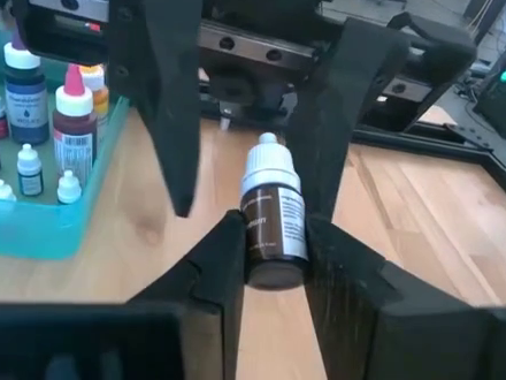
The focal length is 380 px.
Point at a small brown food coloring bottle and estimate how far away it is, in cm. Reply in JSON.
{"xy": [270, 214], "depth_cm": 9.9}
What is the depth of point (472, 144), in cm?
58.9
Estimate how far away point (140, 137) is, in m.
0.432
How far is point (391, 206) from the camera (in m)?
0.445
